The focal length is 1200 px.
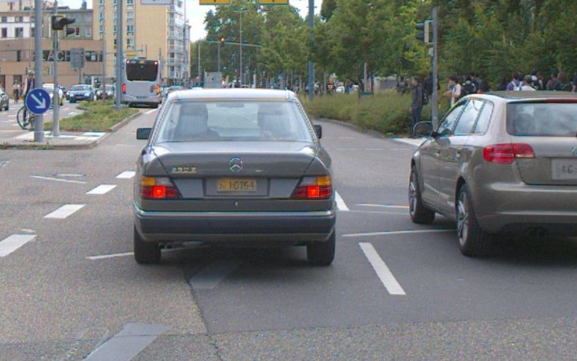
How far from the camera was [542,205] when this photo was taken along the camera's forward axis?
10.0 meters

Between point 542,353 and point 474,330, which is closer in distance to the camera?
point 542,353

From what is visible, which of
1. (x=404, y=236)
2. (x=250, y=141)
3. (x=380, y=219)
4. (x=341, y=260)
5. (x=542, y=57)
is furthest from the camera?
(x=542, y=57)

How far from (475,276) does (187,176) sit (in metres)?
2.55

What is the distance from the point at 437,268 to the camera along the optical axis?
33.3ft

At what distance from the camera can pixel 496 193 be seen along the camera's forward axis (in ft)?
33.9

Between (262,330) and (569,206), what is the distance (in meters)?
3.53

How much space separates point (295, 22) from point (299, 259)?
63969mm

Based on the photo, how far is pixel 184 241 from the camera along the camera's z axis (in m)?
8.95

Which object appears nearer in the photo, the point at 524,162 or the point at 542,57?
the point at 524,162

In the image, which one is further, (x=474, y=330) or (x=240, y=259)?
(x=240, y=259)

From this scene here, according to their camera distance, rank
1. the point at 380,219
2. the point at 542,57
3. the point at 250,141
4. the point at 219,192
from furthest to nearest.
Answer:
1. the point at 542,57
2. the point at 380,219
3. the point at 250,141
4. the point at 219,192

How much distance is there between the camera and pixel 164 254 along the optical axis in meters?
10.7

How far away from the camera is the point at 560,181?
10081 millimetres

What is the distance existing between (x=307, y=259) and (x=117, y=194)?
19.5 ft

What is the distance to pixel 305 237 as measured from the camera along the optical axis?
8969mm

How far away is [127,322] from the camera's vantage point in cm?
766

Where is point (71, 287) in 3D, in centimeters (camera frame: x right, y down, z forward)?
(-161, 76, 894)

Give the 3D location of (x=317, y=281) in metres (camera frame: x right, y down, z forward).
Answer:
(0.21, 0.74, 9.42)

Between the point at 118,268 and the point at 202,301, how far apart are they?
1.45 m

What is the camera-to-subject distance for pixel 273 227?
8.94 m

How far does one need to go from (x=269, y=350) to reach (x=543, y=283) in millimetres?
3304

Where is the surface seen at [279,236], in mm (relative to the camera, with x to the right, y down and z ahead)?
(-65, 391, 8890)
